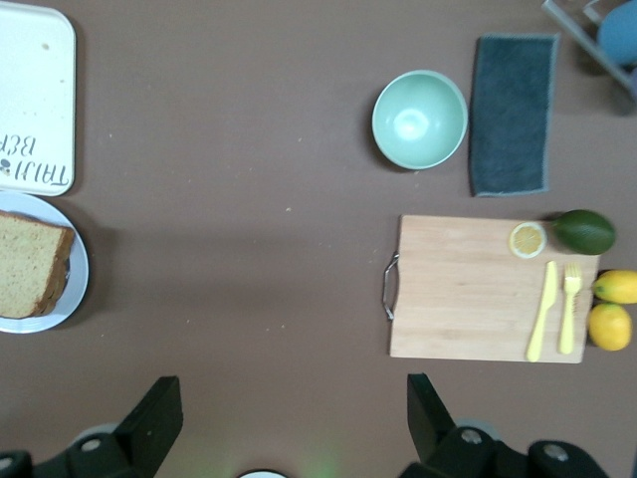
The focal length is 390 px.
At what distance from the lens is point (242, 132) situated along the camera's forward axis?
58.5 cm

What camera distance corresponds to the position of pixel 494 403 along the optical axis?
0.663 metres

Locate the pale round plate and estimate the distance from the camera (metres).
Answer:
(79, 275), 0.588 metres

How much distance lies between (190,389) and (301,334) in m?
0.213

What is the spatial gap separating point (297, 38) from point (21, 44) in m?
0.404

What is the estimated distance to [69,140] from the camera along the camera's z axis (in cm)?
58.2

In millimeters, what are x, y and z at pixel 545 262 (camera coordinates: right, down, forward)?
(363, 35, 616)

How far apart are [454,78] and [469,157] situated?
12.2 centimetres

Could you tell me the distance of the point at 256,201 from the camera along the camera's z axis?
23.70 inches

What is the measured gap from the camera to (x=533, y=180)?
60.2cm

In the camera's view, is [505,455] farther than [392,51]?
No

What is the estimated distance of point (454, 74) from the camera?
0.579 m

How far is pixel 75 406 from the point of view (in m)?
0.652

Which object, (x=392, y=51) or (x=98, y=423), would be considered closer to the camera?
(x=392, y=51)

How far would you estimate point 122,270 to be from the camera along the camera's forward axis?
0.617 metres

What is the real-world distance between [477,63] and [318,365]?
539 millimetres

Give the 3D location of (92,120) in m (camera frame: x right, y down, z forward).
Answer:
(-0.347, -0.181, 0.580)

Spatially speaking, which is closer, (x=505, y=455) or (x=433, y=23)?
(x=505, y=455)
